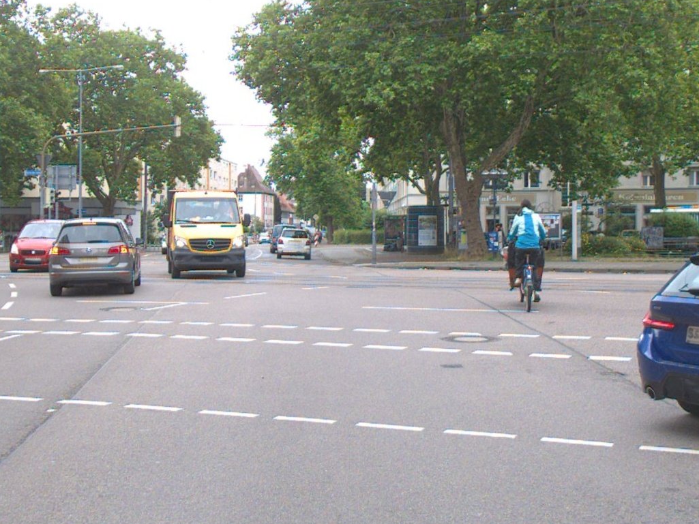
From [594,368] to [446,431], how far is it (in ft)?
12.6

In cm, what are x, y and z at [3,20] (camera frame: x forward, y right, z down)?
(6959, -2212, -1477)

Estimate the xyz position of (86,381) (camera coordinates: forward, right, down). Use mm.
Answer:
(10844, -2600, 1129)

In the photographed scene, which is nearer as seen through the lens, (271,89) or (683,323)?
(683,323)

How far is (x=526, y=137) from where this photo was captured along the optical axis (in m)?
57.2

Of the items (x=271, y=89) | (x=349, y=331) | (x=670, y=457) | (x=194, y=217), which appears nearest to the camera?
(x=670, y=457)

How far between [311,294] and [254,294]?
126 cm

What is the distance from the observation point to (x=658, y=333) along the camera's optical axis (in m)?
8.33

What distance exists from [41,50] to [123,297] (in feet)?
161

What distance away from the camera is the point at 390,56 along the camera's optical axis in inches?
1755

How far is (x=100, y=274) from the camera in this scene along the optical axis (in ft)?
73.8

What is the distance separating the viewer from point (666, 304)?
26.8 feet

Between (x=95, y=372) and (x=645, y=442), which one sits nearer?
(x=645, y=442)

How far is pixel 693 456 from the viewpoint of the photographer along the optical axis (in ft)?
24.9

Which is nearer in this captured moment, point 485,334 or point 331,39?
point 485,334

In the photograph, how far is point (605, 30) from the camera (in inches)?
1699

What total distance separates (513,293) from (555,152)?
39.9m

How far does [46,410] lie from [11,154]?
57.5m

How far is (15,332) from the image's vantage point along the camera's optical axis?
15946 mm

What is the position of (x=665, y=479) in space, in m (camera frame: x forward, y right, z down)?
(6.98, 1.97, 1.30)

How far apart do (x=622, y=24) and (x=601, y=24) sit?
185 inches

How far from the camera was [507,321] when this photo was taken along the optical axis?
16.8 metres

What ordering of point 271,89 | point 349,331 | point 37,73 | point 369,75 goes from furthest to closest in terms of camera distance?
point 37,73 → point 271,89 → point 369,75 → point 349,331
